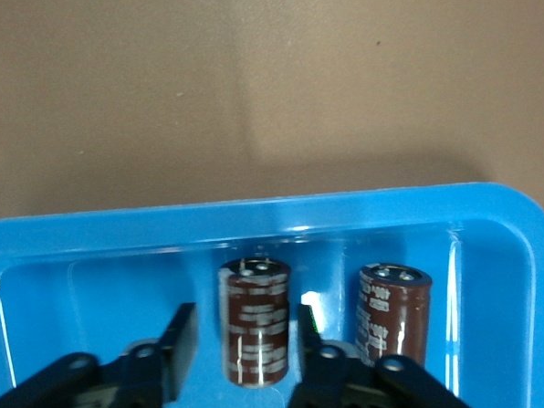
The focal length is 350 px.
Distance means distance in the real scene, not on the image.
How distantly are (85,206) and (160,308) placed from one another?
57 millimetres

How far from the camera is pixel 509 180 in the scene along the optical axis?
16.8 centimetres

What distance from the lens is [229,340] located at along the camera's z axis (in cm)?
14.3

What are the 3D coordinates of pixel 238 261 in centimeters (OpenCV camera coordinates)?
(-1.4, 2.4, 15.0)

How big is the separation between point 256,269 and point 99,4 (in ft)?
0.420

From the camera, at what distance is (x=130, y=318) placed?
16.2 cm

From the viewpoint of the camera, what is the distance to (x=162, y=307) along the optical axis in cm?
16.2

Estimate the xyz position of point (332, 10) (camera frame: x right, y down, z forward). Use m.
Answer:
(0.026, -0.084, 0.152)

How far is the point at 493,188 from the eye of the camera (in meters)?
0.133

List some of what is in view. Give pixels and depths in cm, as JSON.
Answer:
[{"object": "glossy blue tray", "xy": [483, 217], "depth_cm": 13.5}, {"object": "capacitor", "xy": [256, 332], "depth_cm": 14.0}]

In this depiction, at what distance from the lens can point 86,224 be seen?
0.120 meters

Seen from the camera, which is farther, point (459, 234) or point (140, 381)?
point (459, 234)

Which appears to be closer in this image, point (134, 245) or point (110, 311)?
point (134, 245)

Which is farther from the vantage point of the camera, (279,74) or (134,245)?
(279,74)

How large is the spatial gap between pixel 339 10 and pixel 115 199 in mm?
128

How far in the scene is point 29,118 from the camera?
0.487 ft

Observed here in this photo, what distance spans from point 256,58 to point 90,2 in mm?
72

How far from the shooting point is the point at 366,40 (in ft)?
0.507
